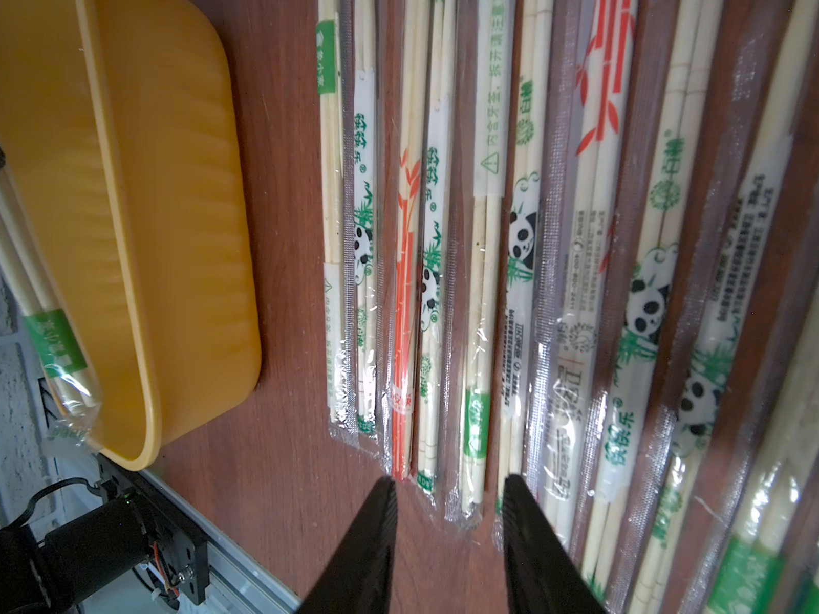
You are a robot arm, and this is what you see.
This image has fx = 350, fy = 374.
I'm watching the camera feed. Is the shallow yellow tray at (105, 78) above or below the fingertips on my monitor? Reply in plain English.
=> The shallow yellow tray at (105, 78) appears above the fingertips in the frame.
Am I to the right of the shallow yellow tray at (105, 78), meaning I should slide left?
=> yep
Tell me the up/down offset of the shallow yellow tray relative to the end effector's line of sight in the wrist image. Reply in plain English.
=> Shift 10.1 cm up to line up.
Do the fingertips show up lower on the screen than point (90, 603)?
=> Nope.
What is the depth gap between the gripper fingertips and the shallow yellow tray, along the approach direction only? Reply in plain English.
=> Close to 8.5 cm.
